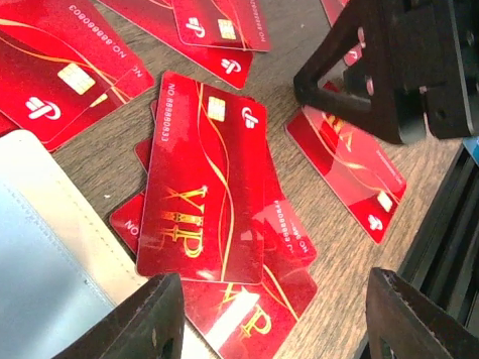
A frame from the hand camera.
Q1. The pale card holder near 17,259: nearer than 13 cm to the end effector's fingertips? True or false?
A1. True

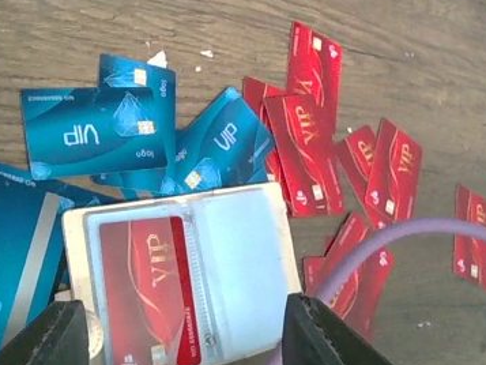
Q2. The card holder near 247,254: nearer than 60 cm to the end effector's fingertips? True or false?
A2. True

